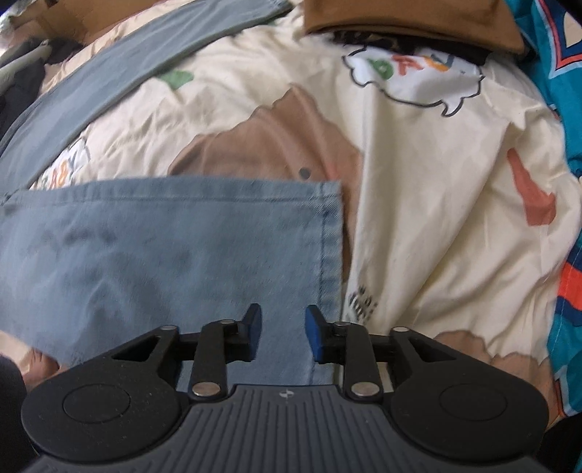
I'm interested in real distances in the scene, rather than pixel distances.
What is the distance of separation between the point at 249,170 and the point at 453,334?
0.771ft

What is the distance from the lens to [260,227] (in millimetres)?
234

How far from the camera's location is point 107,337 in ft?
0.747

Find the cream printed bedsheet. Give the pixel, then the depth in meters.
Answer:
(419,181), 0.207 meters

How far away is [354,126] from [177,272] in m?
0.213

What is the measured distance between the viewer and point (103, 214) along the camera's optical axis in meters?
0.268

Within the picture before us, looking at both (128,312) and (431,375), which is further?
(128,312)

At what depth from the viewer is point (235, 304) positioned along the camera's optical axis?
0.734 ft

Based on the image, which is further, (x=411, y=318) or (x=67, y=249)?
(x=67, y=249)

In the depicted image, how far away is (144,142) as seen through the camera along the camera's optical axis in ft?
0.904

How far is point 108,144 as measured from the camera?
0.954 ft

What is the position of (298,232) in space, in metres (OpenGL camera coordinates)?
(0.008, 0.009, -0.226)

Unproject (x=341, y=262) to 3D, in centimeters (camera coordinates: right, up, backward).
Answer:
(4.1, -1.5, -21.0)

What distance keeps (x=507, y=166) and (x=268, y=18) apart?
36.1 cm

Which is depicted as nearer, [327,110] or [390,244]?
[390,244]

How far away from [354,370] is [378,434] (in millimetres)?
24

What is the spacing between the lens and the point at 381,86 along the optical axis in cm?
23.0

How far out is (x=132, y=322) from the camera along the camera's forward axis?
0.230 m
